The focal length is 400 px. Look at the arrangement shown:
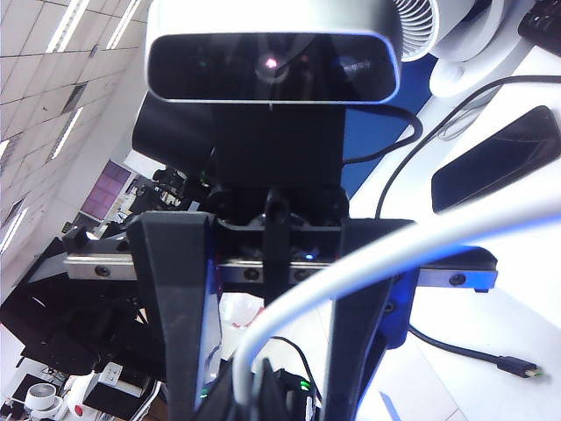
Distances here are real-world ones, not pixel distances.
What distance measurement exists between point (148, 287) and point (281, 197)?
0.06m

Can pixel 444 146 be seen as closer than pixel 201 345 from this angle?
No

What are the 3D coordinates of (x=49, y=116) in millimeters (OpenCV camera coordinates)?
(-3023, -1191, 5130)

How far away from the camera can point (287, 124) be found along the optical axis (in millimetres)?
151

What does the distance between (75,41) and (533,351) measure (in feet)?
18.09

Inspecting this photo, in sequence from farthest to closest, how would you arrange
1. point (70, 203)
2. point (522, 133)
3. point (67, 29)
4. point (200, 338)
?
1. point (70, 203)
2. point (67, 29)
3. point (522, 133)
4. point (200, 338)

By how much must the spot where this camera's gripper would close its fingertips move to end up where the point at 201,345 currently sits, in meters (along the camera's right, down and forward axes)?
(-0.016, 0.004, 0.024)

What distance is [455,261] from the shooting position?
15.5 cm

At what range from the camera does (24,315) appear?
36.1 centimetres

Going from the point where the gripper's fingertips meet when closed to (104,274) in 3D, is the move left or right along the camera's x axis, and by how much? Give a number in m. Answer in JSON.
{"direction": "left", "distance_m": 0.064}

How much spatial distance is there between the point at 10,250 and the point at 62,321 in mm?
7105

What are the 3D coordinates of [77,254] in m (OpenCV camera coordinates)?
(-0.084, 0.018, 0.162)

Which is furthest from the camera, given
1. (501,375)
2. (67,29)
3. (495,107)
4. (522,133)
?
(67,29)

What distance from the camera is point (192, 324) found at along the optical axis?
0.12m

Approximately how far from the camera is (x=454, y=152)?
1.909ft

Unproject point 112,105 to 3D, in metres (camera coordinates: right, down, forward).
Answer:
(-2.815, -1.685, 6.522)

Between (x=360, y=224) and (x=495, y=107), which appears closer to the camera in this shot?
(x=360, y=224)

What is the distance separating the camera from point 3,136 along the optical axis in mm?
4301

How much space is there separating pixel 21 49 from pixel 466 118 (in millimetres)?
4306

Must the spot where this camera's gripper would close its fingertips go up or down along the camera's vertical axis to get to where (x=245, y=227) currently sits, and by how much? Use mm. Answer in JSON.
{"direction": "up", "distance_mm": 30}

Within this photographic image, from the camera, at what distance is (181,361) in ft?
0.39

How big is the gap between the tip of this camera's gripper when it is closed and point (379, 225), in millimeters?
62

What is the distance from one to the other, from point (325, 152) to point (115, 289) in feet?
0.91

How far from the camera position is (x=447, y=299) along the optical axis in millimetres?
515

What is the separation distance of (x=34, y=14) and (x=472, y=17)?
4.14 metres

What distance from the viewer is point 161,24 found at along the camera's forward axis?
0.339ft

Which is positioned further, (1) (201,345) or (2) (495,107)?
(2) (495,107)
